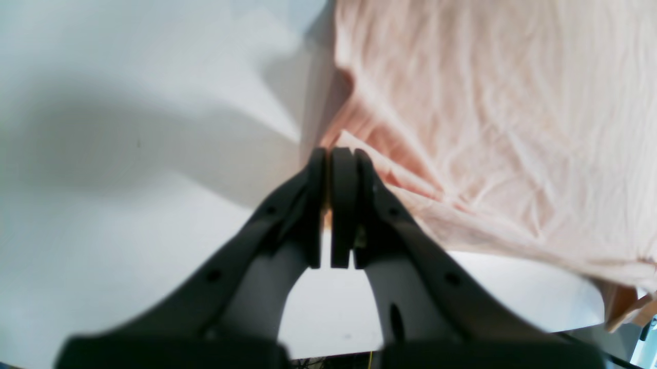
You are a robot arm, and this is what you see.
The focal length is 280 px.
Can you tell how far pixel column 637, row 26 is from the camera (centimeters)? 27.3 centimeters
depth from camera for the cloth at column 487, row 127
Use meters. 0.216 meters
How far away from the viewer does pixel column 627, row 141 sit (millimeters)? 293 millimeters
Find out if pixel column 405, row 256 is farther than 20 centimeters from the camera nope
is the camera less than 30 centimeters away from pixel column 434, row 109 yep
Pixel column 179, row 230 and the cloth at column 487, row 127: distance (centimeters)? 22.2 centimeters
